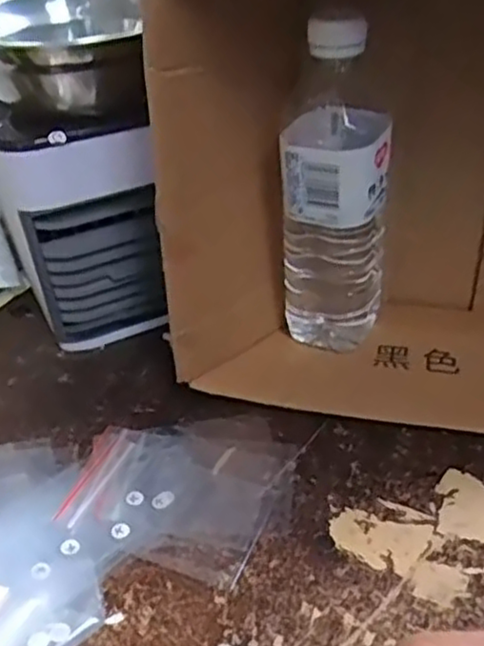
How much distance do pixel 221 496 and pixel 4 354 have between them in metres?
0.218

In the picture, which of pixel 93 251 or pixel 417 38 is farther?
pixel 93 251

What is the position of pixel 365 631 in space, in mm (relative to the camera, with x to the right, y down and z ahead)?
(61, 151, 329)

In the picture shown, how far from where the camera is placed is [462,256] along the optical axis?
498 mm

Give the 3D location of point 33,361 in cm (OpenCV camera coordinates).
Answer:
(-15.4, 2.9, 51.0)

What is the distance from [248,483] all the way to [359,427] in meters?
0.083

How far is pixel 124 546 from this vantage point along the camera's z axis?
374 mm

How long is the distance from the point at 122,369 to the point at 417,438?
214mm

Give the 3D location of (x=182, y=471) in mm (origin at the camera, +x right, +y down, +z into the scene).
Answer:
(-36, 90, 415)

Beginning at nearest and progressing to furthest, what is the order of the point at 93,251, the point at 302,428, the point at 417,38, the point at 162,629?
the point at 162,629 → the point at 417,38 → the point at 302,428 → the point at 93,251

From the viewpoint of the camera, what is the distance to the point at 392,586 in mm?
347

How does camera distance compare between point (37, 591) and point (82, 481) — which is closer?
point (37, 591)

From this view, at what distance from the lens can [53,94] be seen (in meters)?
0.441

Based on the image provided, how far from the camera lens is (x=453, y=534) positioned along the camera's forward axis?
1.216 ft

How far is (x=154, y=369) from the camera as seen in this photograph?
49.7 cm

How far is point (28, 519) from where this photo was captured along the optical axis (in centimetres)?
38.8

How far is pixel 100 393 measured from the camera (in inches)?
18.89

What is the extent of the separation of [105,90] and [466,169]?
9.32 inches

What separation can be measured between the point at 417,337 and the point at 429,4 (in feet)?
0.723

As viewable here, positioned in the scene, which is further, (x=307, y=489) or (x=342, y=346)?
(x=342, y=346)

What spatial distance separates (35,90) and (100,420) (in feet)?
0.693

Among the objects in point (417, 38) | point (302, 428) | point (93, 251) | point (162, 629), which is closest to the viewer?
point (162, 629)

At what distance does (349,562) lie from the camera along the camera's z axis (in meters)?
0.360
